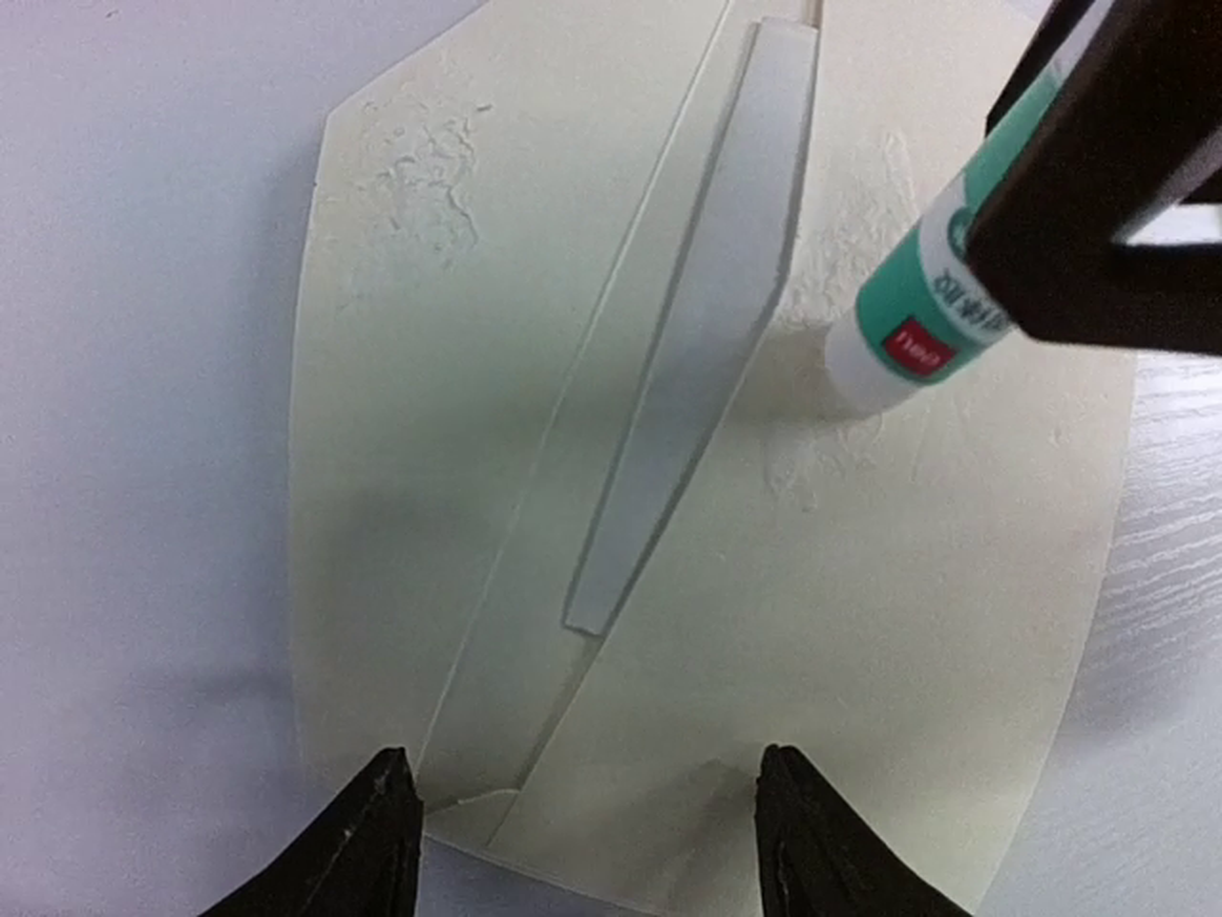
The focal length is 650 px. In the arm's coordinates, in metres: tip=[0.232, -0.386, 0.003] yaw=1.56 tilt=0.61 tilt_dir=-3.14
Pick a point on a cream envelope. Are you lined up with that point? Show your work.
Cream envelope: at (917, 631)
Where the gripper would land, going straight down: (591, 782)
Offset right in the picture ≈ 0.055 m
Offset up in the picture ≈ 0.023 m
Picture right, in the arm's axes = (cos(yaw), sin(yaw)) = (cos(1.56), sin(1.56)) = (0.011, 1.000)
Picture up, in the arm's axes = (-sin(yaw), cos(yaw)) = (-1.000, 0.011)
Move = offset right × picture right + offset up × picture up = 0.055 × (0.011, 1.000) + 0.023 × (-1.000, 0.011) = (-0.022, 0.055) m
Target = tip + move = (0.232, -0.386) + (-0.022, 0.055) = (0.210, -0.331) m
Length of the move = √((-0.022)² + 0.055²) = 0.059 m
Lined up (within 0.02 m)? 0.059 ≥ 0.02, so no
